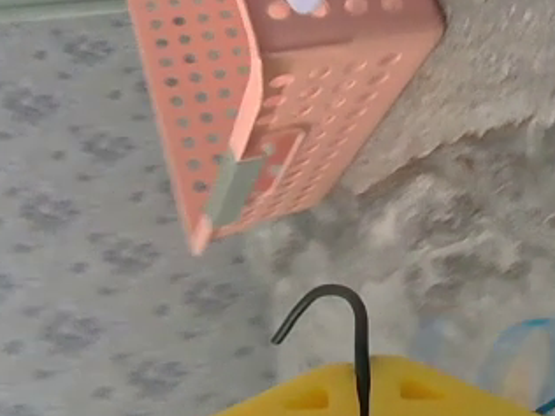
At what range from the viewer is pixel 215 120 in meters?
0.440

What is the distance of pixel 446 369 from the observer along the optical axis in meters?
0.321

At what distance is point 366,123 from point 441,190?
5.3 centimetres

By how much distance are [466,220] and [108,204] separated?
48.9 centimetres

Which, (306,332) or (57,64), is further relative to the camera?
(57,64)

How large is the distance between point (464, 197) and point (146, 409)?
0.460m

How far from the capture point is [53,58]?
736 millimetres

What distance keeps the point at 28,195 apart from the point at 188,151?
0.317 m

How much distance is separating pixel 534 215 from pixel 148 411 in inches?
19.55

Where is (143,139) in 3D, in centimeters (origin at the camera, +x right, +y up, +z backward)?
(-13.8, 7.2, -73.1)

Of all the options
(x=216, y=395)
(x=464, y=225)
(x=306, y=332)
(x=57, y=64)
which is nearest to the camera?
(x=464, y=225)

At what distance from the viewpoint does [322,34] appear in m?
0.236

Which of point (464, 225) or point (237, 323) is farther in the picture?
point (237, 323)

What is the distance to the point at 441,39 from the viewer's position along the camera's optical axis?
0.871 feet

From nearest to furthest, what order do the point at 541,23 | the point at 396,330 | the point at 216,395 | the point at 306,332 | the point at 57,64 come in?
the point at 541,23
the point at 396,330
the point at 306,332
the point at 216,395
the point at 57,64

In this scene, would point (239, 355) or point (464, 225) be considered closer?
point (464, 225)

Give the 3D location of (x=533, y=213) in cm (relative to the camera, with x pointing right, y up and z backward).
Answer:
(9.0, -0.2, -23.5)

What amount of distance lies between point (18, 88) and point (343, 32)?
0.560 m

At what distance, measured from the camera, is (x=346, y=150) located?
0.347 meters

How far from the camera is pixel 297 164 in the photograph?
332 millimetres

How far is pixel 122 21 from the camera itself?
768mm

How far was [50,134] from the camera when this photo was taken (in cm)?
71.1

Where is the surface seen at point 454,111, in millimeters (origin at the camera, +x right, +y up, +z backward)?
(71, 39, -269)
